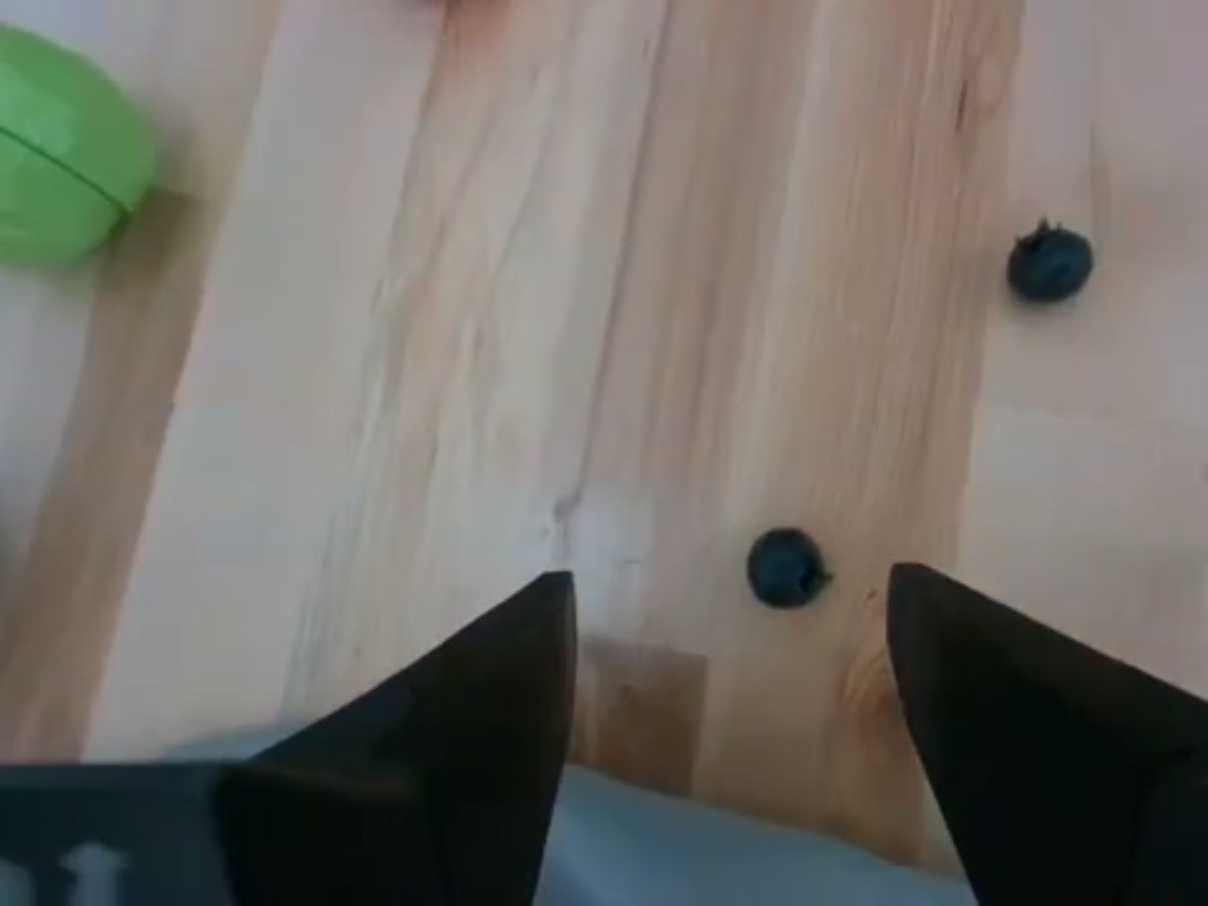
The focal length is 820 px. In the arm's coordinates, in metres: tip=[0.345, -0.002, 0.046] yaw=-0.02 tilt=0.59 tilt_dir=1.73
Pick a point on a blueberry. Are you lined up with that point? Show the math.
Blueberry: at (788, 570)
Going straight down, the gripper lands at: (739, 620)
Offset right in the image ≈ 0.010 m
Offset up in the image ≈ 0.008 m
Image right, in the arm's axes = (cos(yaw), sin(yaw)) = (cos(-0.02), sin(-0.02)) = (1.000, -0.020)
Image up, in the arm's axes = (-sin(yaw), cos(yaw)) = (0.020, 1.000)
Move = offset right × image right + offset up × image up = 0.010 × (1.000, -0.020) + 0.008 × (0.020, 1.000) = (0.010, 0.008) m
Goal = tip + move = (0.345, -0.002) + (0.010, 0.008) = (0.355, 0.006) m
Length of the move = √(0.010² + 0.008²) = 0.013 m
Lined up (within 0.02 m)? 0.013 < 0.02, so yes
